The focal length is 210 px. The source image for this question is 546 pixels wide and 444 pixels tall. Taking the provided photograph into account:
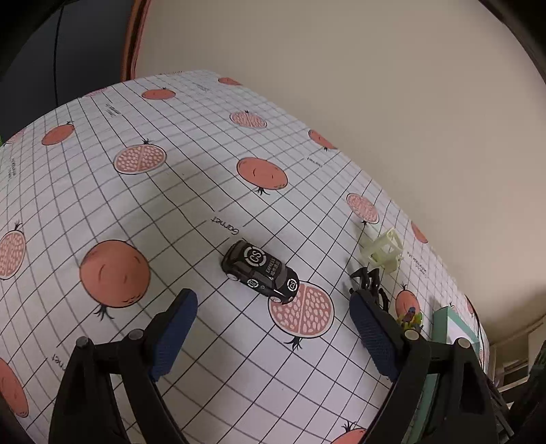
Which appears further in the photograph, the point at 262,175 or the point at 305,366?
the point at 262,175

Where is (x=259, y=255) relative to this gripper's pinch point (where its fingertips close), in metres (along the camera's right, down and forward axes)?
(-0.010, -0.017, 0.042)

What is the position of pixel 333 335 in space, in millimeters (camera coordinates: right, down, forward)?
(63, 102, 188)

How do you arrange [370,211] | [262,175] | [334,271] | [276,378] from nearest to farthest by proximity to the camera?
[276,378]
[334,271]
[262,175]
[370,211]

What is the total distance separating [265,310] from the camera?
0.178m

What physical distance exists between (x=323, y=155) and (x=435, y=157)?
0.862ft

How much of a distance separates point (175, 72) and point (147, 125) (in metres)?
0.308

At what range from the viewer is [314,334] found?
0.182 metres

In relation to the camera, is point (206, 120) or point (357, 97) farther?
point (357, 97)

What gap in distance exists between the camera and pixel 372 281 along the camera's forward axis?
221 millimetres

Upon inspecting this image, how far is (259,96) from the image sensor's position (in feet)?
1.408

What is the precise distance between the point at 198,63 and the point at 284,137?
1.817ft

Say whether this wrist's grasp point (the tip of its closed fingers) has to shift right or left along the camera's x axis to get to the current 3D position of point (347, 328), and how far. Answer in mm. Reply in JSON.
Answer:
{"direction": "right", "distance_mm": 82}

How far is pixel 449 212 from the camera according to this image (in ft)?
1.178

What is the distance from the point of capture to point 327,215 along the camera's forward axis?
279mm

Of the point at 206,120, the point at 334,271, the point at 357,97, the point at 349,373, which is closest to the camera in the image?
the point at 349,373

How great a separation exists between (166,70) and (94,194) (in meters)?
0.788

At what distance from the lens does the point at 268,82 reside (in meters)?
0.454

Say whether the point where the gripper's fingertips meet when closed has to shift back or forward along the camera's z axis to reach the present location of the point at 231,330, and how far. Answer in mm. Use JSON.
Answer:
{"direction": "forward", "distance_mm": 27}

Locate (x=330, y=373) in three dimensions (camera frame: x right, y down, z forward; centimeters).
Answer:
(5.6, 13.4, 16.4)

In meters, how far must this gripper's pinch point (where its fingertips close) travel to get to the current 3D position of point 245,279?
0.047

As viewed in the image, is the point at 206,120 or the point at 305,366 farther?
the point at 206,120

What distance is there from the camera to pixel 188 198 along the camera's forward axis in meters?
0.209

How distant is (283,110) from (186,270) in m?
0.415

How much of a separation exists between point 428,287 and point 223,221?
1.192 ft

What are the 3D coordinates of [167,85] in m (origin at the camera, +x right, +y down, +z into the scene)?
(-0.229, -0.327, 0.332)

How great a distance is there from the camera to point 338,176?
347mm
